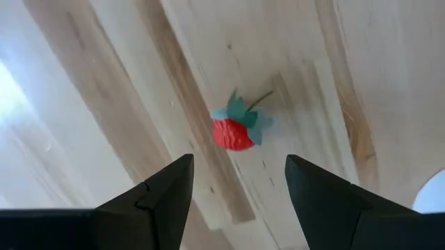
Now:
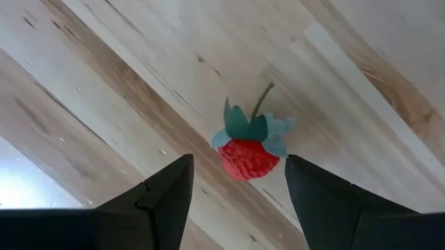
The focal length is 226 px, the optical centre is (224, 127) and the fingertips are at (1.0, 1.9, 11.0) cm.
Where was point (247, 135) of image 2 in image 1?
[239, 120]
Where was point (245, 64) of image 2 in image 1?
[261, 66]
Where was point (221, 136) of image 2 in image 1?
[221, 113]
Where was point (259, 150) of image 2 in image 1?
[243, 133]
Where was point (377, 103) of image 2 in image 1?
[340, 133]
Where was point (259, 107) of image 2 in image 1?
[256, 104]
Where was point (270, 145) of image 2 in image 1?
[253, 133]
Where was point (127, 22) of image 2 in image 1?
out of view
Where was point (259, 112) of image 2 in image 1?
[255, 107]
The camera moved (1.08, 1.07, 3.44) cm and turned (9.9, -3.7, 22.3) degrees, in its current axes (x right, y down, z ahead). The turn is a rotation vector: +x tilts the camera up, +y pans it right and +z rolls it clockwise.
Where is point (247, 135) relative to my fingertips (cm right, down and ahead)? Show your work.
Same point in image 1: (239, 120)
Lens distortion: small
With the camera's turn undone = (239, 120) rotated by (-9.9, 3.7, -22.3) degrees = (257, 150)
Parallax in y = 150 − 135 = 15 px
Pixels from centre = 150 − 127 = 23 px
Depth = (focal length × move down − pixels from centre × move ahead) / parallax = (226 × 1.07 − 23 × 3.44) / 15 = (241.82 − 79.12) / 15 = 162.7 / 15 = 10.8 cm
Right of the camera = (x − centre x) × depth / focal length = (247 − 224) × 10.8 / 226 = 1.1 cm
Down from the camera = (y − centre y) × depth / focal length = (135 − 127) × 10.8 / 226 = 0.4 cm
Offset = (right, down, depth) − fingertips = (1.1, 0.4, 10.8) − (1.0, 1.9, 11.0) = (0.1, -1.5, -0.2) cm
Between the fingers? maybe
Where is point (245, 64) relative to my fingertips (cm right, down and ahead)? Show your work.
Same point in image 1: (261, 66)
Lens distortion: small
With the camera's turn undone = (261, 66) rotated by (-9.9, 3.7, -22.3) degrees = (256, 93)
Parallax in y = 93 − 64 = 29 px
Pixels from centre = 93 − 127 = -34 px
Depth = (focal length × move down − pixels from centre × move ahead) / parallax = (226 × 1.07 − (-34) × 3.44) / 29 = (241.82 − (-116.96)) / 29 = 358.78 / 29 = 12.4 cm
Right of the camera = (x − centre x) × depth / focal length = (245 − 224) × 12.4 / 226 = 1.2 cm
Down from the camera = (y − centre y) × depth / focal length = (64 − 127) × 12.4 / 226 = -3.5 cm
Offset = (right, down, depth) − fingertips = (1.2, -3.5, 12.4) − (1.0, 1.9, 11.0) = (0.2, -5.4, 1.4) cm
Between the fingers? no
